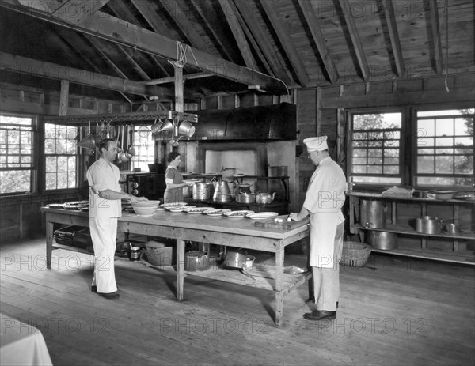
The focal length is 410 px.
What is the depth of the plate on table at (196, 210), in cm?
521.5
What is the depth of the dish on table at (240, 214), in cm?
488.3
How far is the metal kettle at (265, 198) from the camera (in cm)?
661.3
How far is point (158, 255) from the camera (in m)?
4.977
